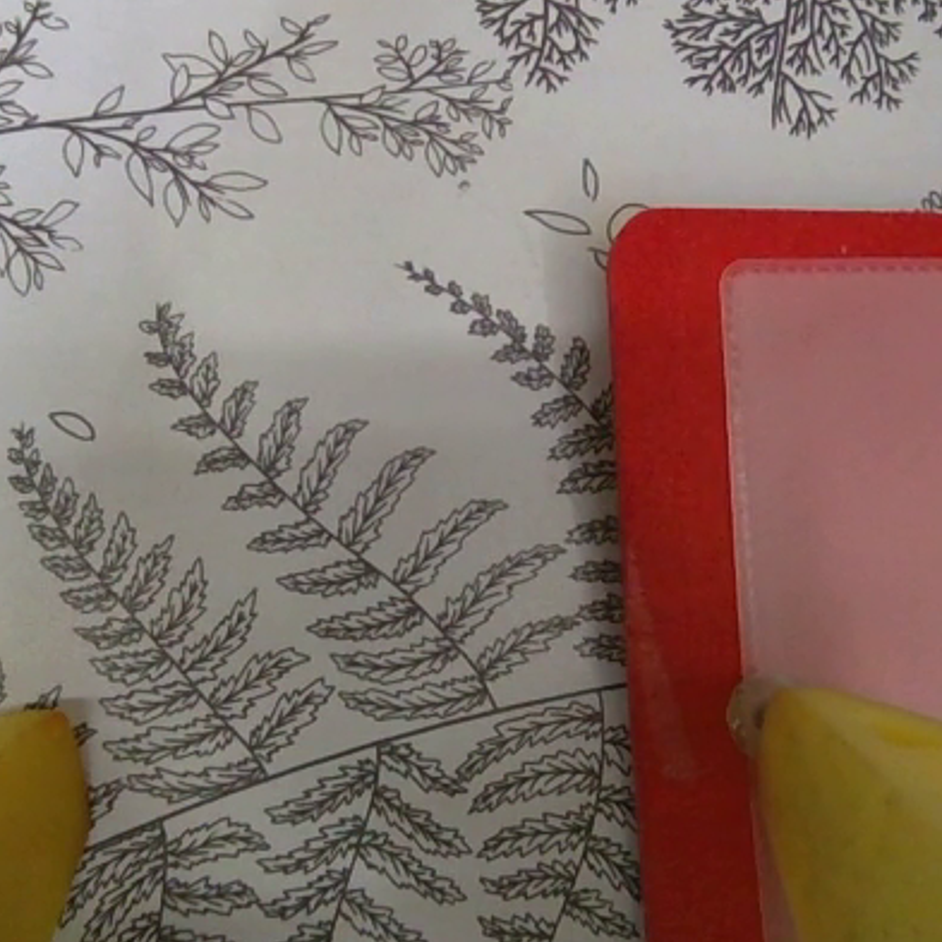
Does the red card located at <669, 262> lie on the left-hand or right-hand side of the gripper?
right
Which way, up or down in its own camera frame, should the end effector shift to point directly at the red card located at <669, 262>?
up
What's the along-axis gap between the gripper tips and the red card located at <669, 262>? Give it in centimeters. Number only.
2.6
